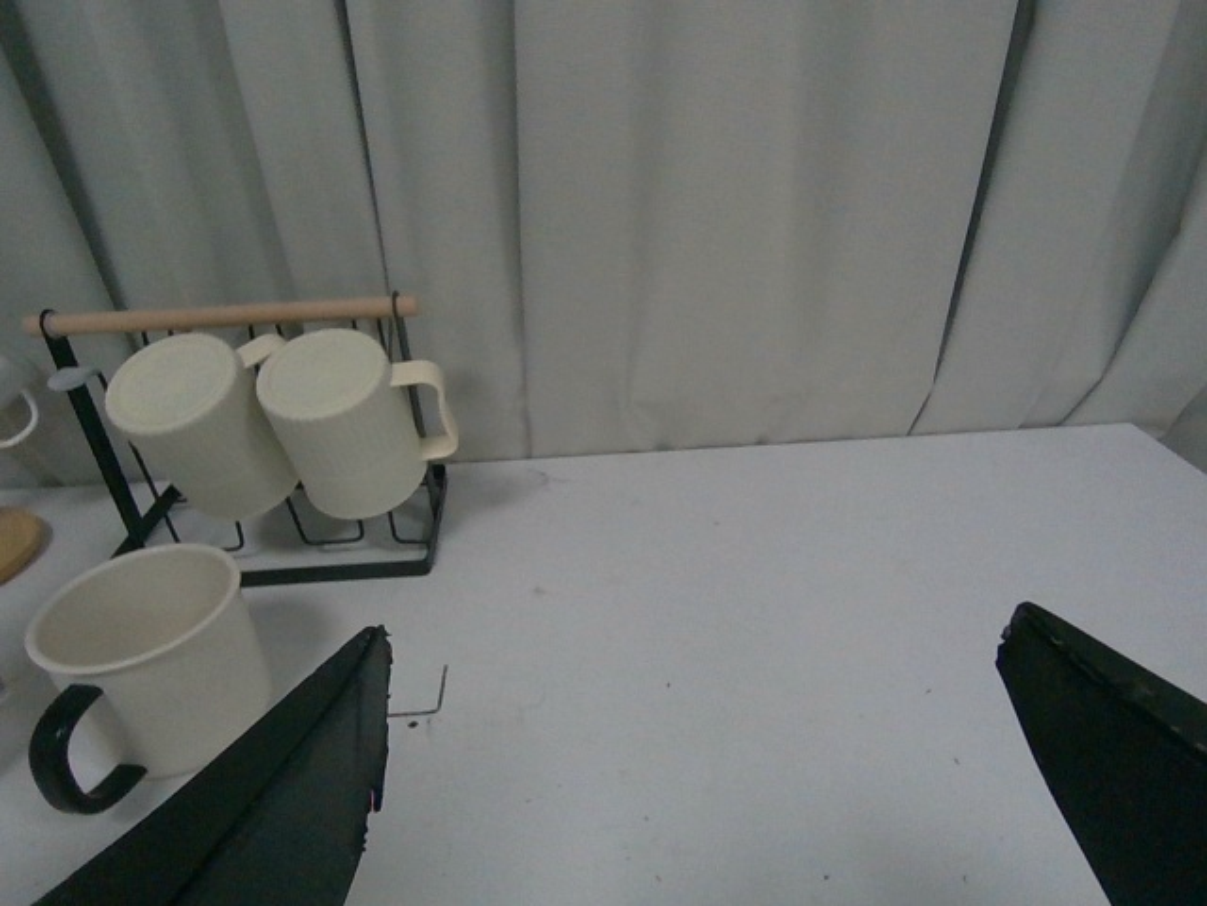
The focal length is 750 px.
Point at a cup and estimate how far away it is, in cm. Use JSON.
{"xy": [144, 693], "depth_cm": 33.7}
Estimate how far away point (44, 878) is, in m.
0.337
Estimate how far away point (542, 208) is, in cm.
50.6
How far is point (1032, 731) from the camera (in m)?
0.093
